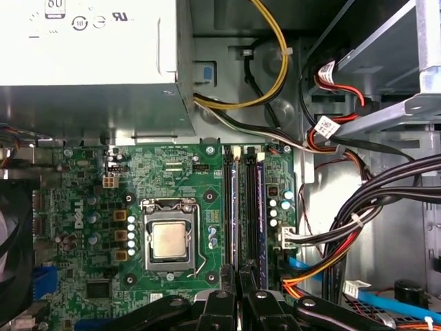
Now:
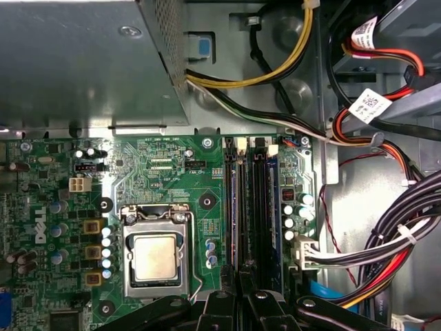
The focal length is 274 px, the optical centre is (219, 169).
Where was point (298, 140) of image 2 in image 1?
[281, 148]
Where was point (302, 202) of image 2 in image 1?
[284, 197]
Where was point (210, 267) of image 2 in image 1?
[212, 247]
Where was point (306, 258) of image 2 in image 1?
[285, 239]
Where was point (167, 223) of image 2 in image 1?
[178, 213]
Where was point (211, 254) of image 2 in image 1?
[213, 237]
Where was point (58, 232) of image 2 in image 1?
[93, 219]
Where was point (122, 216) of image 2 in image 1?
[143, 207]
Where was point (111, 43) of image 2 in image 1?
[155, 96]
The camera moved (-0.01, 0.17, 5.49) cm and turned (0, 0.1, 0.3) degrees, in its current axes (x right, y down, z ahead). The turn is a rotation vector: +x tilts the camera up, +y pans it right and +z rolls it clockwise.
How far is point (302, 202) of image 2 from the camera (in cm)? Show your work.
Same point in image 1: (284, 197)
Lens distortion: small
Corrected for the turn = (284, 197) rotated by (0, -0.1, -0.3) degrees = (284, 197)
Parallax in x = 284 − 302 = -18 px
Pixels from centre = 284 − 219 = 65 px
Depth = (focal length × move right − pixels from centre × move ahead) ÷ parallax = (274 × (-0.01) − 65 × 5.49) ÷ (-18) = (-2.74 − 356.85) ÷ (-18) = -359.59 ÷ (-18) = 20.0 cm
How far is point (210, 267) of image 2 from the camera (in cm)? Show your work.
Same point in image 1: (212, 247)
Lens distortion: small
Corrected for the turn = (212, 247) rotated by (0, -0.1, -0.3) degrees = (212, 247)
Parallax in y = 247 − 267 = -20 px
Pixels from centre = 247 − 169 = 78 px
Depth = (focal length × move down − pixels from centre × move ahead) ÷ parallax = (274 × 0.17 − 78 × 5.49) ÷ (-20) = (46.58 − 428.22) ÷ (-20) = -381.64 ÷ (-20) = 19.1 cm
